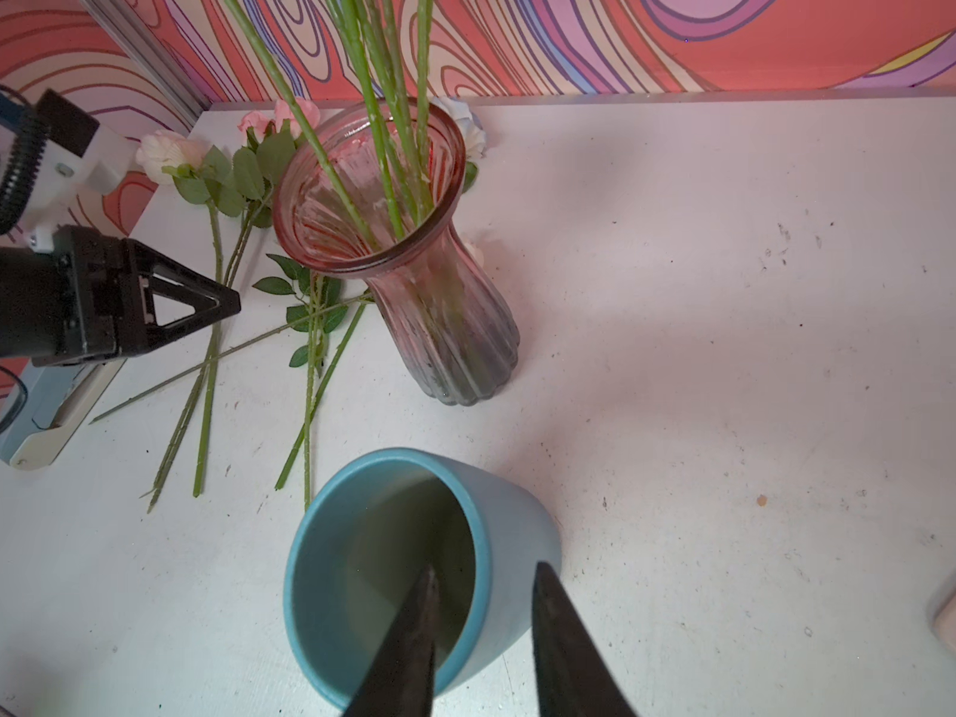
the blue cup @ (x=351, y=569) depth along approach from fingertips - 47 mm
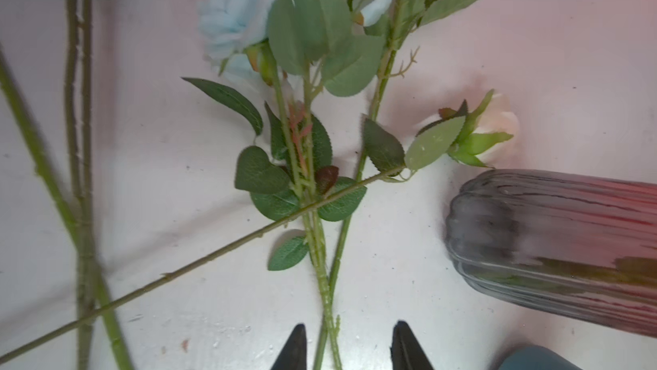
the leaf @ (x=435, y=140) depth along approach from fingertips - 117 mm
